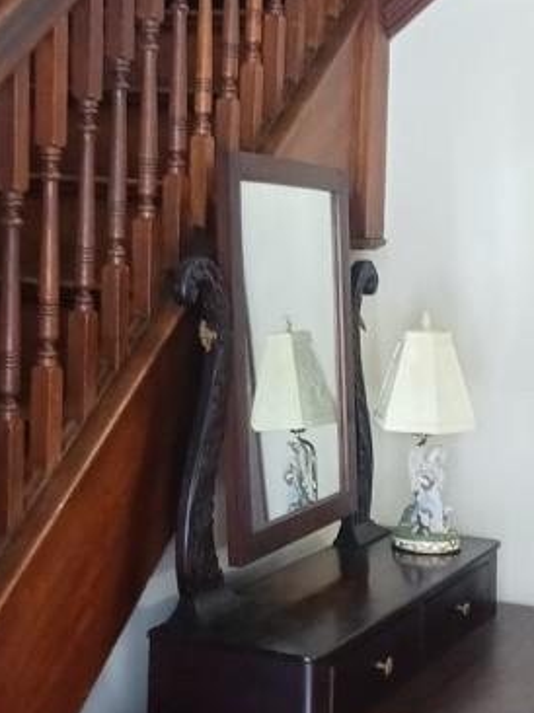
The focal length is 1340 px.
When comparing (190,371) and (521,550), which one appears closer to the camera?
(190,371)

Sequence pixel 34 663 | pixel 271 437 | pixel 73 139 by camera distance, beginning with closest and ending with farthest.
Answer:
1. pixel 34 663
2. pixel 271 437
3. pixel 73 139

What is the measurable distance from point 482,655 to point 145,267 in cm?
95

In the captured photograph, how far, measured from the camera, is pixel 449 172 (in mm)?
2862

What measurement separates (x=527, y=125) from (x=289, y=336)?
83cm

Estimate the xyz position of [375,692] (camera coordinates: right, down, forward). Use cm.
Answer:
(17, 54, 214)

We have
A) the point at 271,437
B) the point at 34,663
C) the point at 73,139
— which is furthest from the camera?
the point at 73,139

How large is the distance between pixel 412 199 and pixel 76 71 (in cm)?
111

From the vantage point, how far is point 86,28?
196 centimetres

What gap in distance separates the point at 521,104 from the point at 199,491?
1.20 m

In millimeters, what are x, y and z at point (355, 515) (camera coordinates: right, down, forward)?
(173, 309, 2608)

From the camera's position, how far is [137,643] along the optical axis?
2.24m

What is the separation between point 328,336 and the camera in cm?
244

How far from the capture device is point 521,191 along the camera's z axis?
2789 millimetres

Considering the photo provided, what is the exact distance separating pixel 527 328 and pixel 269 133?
2.36ft

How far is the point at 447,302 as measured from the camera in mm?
2878

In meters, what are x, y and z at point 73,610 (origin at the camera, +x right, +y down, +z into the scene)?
(-0.28, 0.37, 1.96)

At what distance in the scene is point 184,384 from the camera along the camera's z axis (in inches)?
85.5

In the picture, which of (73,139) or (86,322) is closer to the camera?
(86,322)

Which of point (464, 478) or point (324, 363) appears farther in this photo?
point (464, 478)

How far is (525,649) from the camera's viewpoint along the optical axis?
246 cm

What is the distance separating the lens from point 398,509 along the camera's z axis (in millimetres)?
2952

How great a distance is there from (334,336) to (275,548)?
0.44 m
